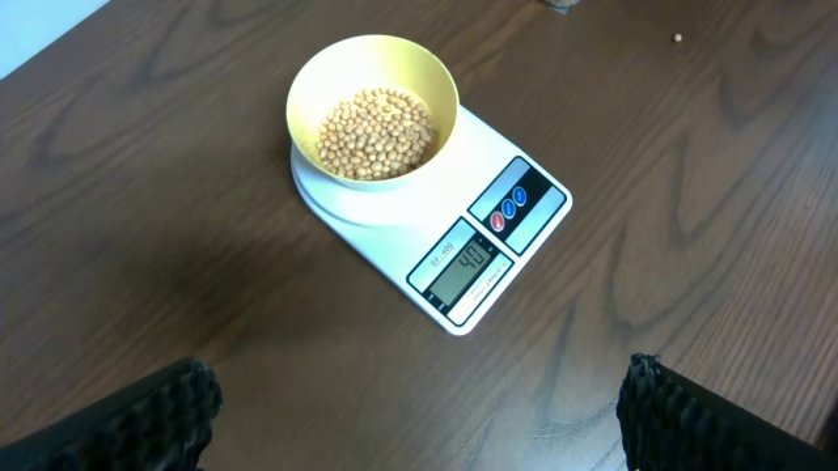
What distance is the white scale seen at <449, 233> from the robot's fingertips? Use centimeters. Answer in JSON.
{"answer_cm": 23.8}
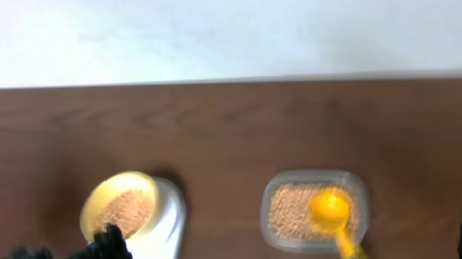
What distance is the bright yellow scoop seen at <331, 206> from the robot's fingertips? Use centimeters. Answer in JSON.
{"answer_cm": 44.8}
